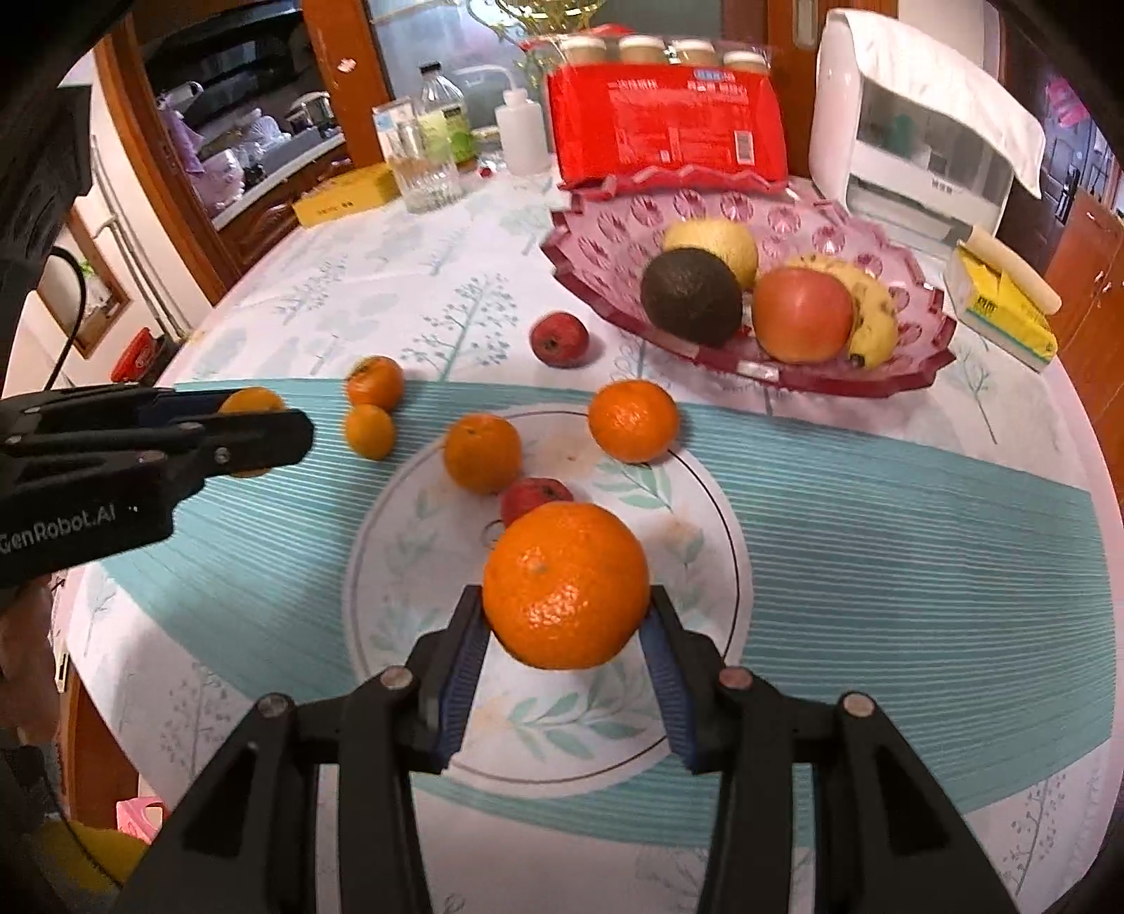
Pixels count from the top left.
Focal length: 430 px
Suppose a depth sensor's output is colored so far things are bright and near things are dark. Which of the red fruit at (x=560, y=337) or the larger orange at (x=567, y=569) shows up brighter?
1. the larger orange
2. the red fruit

2

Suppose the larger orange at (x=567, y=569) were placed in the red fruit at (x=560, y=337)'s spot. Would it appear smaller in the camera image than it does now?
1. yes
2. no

1

